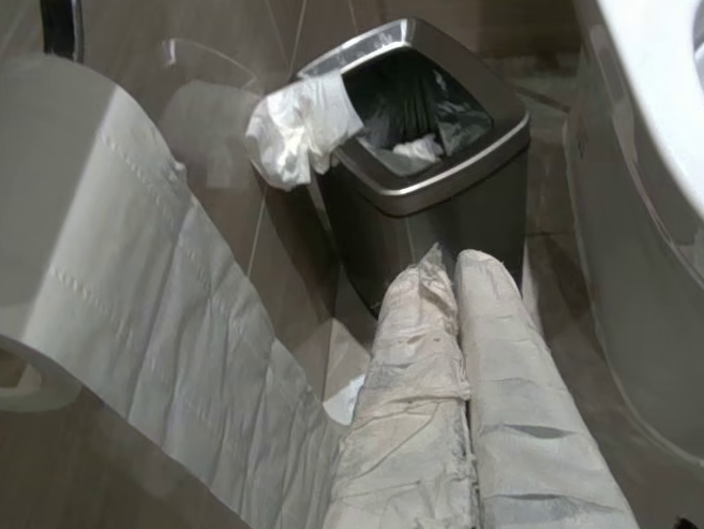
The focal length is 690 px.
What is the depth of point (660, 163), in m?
0.45
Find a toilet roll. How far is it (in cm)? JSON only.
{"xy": [61, 258], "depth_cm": 21.0}
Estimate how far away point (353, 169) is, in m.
0.65
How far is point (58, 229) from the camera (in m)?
0.21
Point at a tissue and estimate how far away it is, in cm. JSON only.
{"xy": [303, 121], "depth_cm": 67.7}
